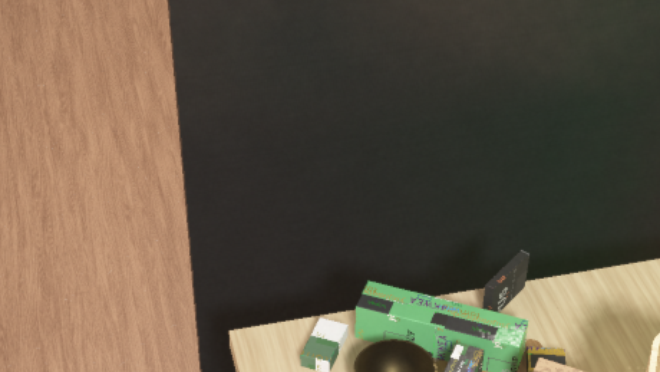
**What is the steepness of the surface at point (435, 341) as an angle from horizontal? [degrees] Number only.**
90

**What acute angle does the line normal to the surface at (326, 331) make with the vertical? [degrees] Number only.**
0

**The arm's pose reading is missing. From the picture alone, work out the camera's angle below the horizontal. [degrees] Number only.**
39

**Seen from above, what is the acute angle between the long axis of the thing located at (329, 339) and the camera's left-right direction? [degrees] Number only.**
70

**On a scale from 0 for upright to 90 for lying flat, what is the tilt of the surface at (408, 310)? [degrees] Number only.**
88

